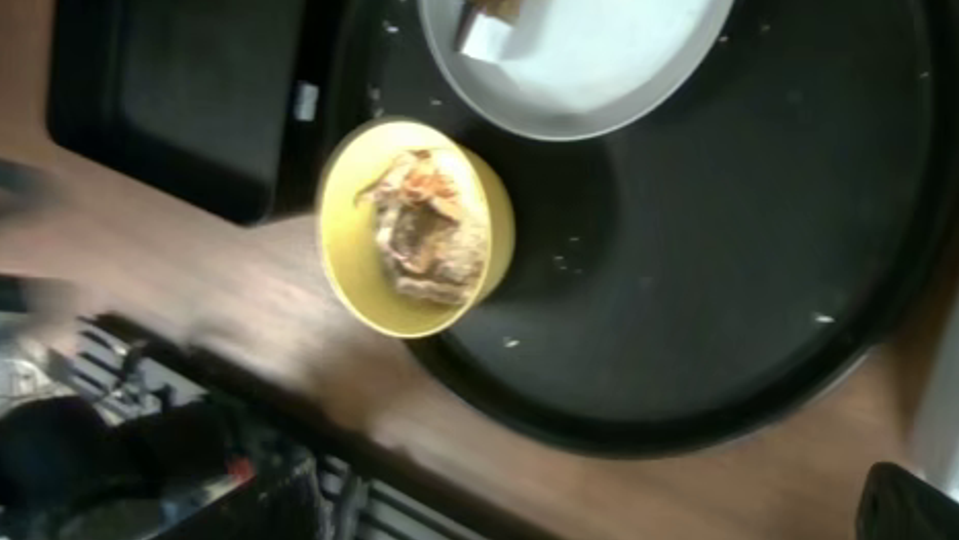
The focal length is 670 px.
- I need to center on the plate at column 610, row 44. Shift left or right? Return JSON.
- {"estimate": "right"}
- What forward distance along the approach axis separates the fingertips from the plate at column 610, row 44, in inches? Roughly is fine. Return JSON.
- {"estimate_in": 12}
